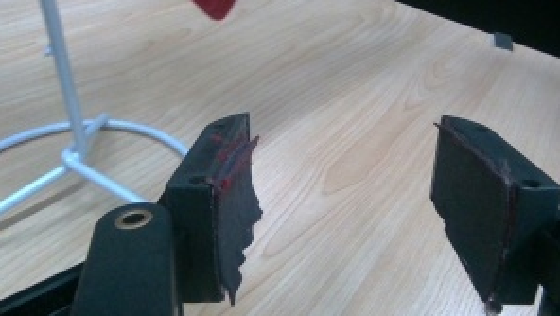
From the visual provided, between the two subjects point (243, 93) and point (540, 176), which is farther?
point (243, 93)

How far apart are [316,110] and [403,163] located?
0.079m

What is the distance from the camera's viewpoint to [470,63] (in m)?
0.412

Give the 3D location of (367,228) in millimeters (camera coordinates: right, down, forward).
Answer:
(50, 39, 232)

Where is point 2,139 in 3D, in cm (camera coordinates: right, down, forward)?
(-16.8, -1.2, 25.9)

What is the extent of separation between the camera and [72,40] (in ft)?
1.191

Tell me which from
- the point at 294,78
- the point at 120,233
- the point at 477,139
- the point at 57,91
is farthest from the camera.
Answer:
the point at 294,78

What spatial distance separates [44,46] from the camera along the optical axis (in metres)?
0.350

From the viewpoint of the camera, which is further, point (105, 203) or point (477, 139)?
point (105, 203)

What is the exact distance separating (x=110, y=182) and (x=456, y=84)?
1.018ft

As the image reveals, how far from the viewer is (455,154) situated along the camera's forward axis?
0.094m

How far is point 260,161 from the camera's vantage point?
10.47 inches

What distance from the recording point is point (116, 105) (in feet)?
0.978

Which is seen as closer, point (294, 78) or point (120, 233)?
point (120, 233)

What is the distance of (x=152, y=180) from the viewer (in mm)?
245

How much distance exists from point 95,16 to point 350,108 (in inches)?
10.59

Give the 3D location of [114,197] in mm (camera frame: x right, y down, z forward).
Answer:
(-90, 21, 233)

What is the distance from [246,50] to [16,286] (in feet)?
0.862

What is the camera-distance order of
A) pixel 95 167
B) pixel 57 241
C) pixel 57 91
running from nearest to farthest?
pixel 57 241, pixel 95 167, pixel 57 91

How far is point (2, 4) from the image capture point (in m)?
0.402

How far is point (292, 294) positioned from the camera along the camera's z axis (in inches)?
7.80

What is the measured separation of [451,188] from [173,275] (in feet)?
0.220

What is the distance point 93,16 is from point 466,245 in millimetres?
416
